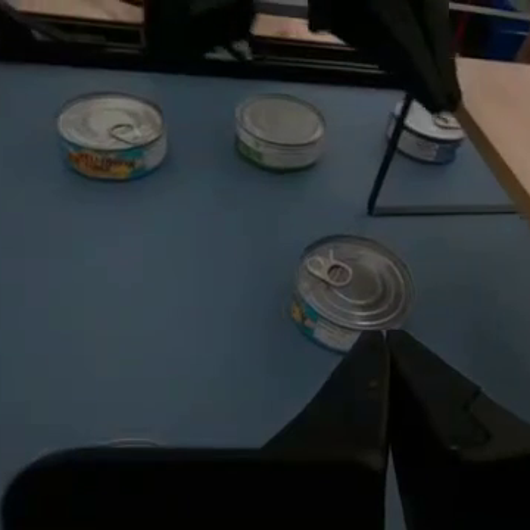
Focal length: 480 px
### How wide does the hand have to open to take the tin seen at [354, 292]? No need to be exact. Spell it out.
eight centimetres

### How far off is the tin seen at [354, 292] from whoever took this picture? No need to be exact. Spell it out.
thirty-two centimetres

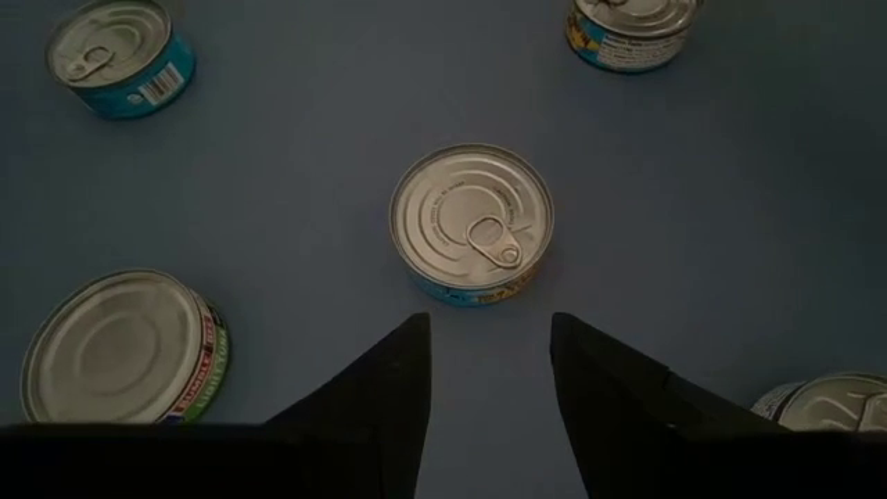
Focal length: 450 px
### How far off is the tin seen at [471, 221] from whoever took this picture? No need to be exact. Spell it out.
twenty-four centimetres

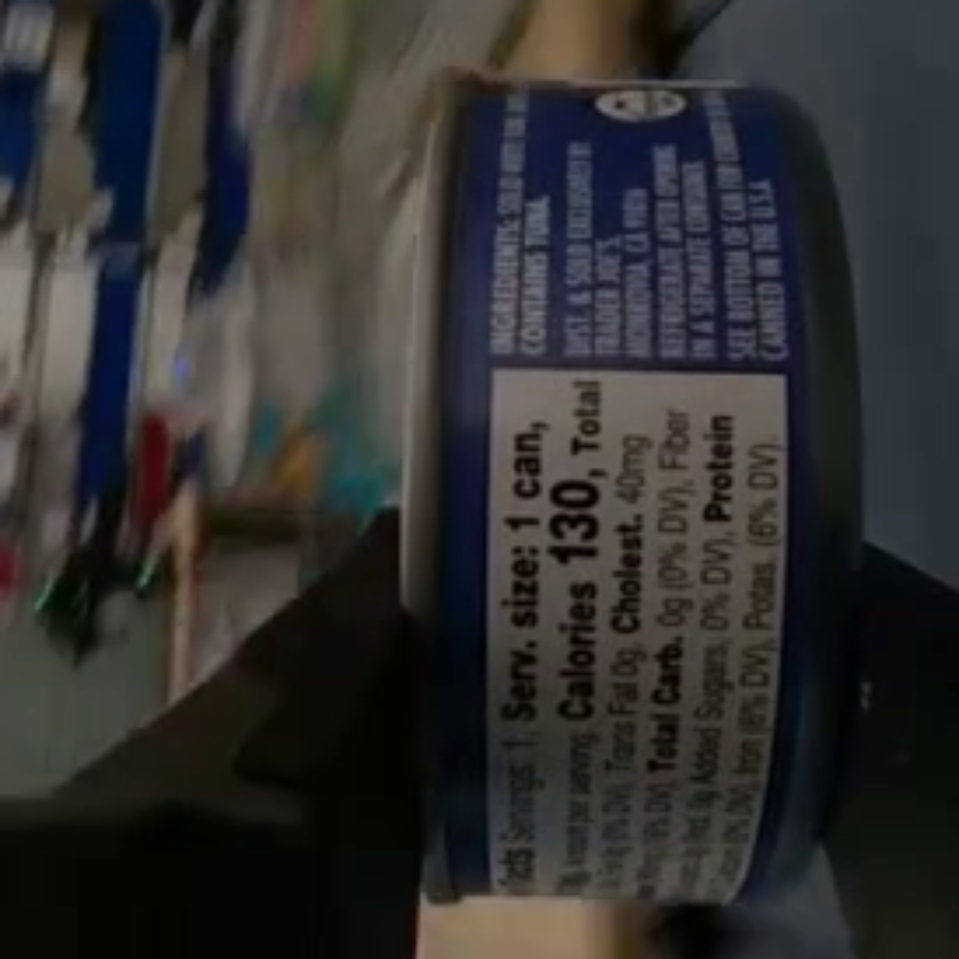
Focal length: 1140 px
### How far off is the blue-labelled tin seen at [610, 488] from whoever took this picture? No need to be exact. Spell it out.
eight centimetres

